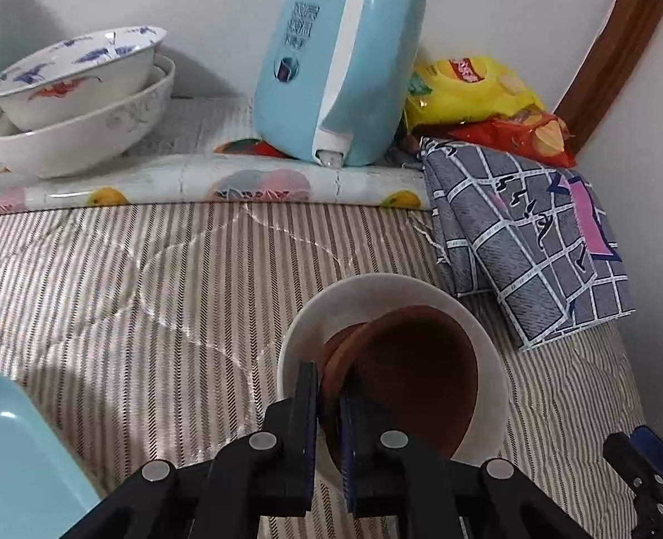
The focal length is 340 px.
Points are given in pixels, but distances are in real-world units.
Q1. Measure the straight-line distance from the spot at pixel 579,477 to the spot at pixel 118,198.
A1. 44.3 centimetres.

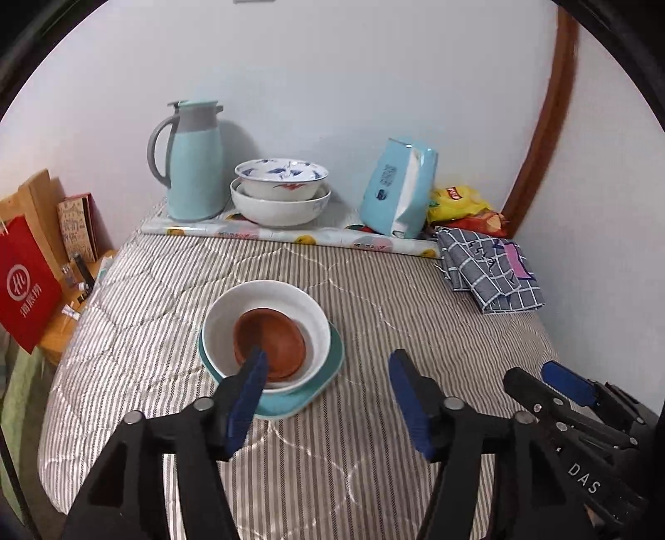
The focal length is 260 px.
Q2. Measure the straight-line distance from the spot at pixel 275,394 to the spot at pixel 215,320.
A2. 9.2 centimetres.

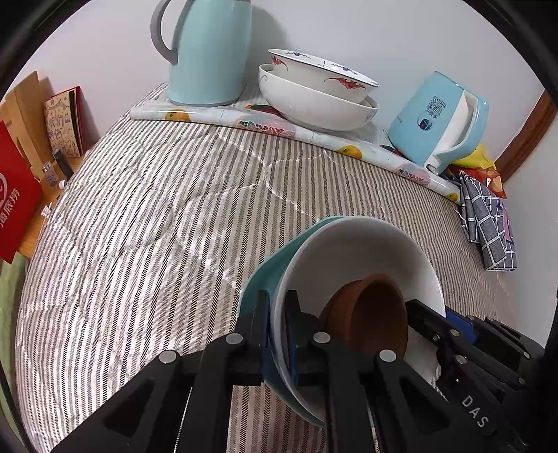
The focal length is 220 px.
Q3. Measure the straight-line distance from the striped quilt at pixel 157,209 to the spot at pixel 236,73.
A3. 24.4 centimetres.

